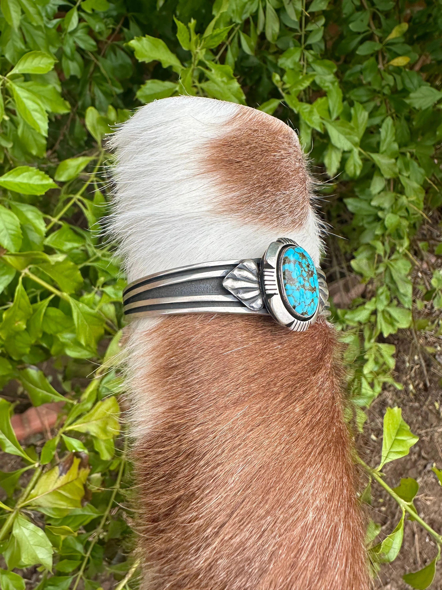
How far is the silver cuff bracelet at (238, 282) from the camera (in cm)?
12.9
